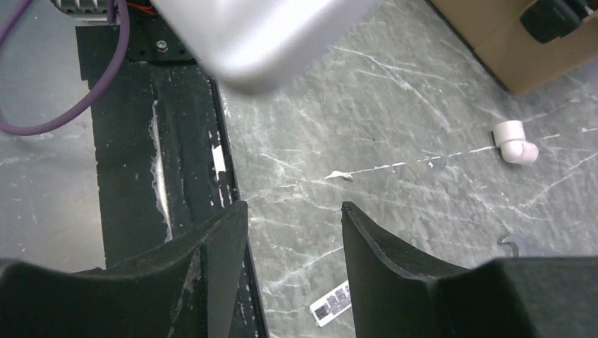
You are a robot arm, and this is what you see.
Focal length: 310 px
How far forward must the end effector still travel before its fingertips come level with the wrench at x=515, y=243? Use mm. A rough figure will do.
I'd say 102 mm.
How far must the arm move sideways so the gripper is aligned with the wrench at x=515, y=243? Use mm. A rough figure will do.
About 286 mm right.
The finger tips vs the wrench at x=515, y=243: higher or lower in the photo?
In the photo, the finger tips appear higher than the wrench at x=515, y=243.
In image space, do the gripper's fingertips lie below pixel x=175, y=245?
No.
